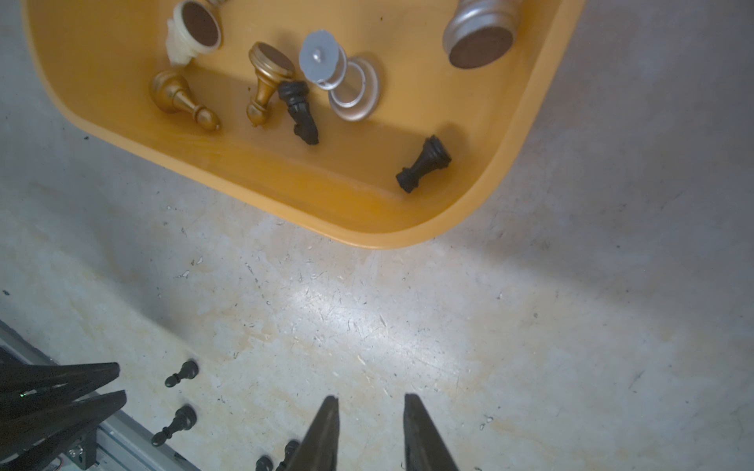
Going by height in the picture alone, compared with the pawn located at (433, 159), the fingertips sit lower.
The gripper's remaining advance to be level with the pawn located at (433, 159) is 0.072 metres.
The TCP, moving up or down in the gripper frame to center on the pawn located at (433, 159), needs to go 0.065 metres up.
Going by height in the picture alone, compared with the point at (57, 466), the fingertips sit higher.
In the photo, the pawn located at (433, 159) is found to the right of the gripper.
